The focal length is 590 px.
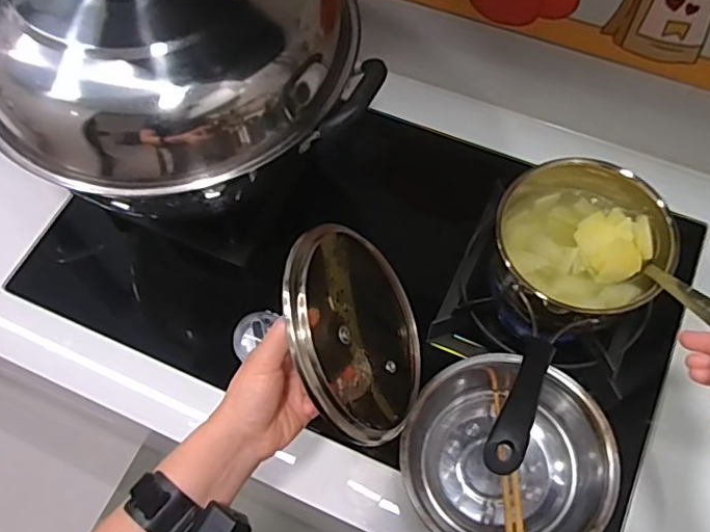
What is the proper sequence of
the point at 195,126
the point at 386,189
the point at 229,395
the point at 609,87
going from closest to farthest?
the point at 229,395, the point at 195,126, the point at 609,87, the point at 386,189

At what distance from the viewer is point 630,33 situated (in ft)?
2.25

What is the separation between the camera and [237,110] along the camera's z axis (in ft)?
1.85

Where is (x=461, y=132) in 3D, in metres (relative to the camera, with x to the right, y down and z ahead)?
(0.146, -0.178, 0.842)

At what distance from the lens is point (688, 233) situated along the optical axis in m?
0.74

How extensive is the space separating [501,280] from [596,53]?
1.001 feet

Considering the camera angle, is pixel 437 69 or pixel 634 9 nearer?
pixel 634 9

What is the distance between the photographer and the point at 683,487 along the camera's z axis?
595 millimetres

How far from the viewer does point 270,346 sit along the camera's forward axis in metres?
0.44

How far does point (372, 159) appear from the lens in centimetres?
110.8

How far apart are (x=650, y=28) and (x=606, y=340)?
0.34 meters

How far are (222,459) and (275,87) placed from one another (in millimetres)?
336

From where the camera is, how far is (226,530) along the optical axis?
383 millimetres

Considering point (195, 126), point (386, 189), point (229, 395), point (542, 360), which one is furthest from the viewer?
point (386, 189)

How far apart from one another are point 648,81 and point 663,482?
48.7 cm

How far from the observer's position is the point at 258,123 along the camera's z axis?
584mm

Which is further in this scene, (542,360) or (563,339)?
(563,339)

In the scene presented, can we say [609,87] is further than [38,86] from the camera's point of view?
Yes

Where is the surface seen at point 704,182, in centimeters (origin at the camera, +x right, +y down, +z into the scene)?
(46.1, -10.5, 80.2)

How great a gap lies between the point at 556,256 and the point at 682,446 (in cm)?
24.5

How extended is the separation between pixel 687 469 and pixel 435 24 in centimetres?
59.9

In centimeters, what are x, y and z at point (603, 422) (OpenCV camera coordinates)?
(24.0, 15.3, 55.7)

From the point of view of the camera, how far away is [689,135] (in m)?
0.80
